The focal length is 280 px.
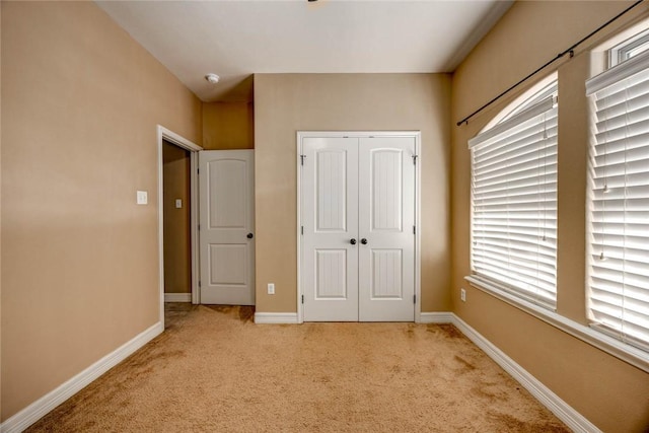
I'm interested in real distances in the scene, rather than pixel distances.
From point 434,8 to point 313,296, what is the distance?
2.74m

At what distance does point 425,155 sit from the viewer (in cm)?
298

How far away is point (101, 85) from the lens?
2.07 meters

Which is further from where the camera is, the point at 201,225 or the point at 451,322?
the point at 201,225

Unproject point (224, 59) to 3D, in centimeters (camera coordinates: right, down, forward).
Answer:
(-96, -152, 269)

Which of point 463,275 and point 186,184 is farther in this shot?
point 186,184

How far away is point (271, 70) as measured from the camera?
292cm

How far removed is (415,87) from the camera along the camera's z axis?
296cm

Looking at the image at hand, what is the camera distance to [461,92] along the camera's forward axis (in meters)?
2.76

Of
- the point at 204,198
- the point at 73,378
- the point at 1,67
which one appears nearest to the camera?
the point at 1,67

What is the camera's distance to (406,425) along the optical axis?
1.55 metres

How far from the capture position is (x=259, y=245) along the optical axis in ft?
9.83

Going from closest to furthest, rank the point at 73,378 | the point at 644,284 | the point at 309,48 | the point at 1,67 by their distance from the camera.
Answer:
1. the point at 644,284
2. the point at 1,67
3. the point at 73,378
4. the point at 309,48

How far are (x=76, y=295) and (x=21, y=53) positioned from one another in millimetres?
1454

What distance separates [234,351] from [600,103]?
2.93 meters

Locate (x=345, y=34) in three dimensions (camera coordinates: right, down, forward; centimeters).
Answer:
(17, -152, 233)

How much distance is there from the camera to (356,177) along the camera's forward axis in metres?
2.97

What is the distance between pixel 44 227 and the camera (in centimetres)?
163

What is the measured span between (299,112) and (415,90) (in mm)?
1249

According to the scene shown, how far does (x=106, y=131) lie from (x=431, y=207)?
9.77 ft

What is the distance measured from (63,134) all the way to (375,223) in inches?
102

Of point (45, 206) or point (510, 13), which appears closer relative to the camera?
point (45, 206)

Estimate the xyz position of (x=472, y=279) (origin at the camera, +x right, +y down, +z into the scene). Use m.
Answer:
(1.33, 0.57, 2.51)
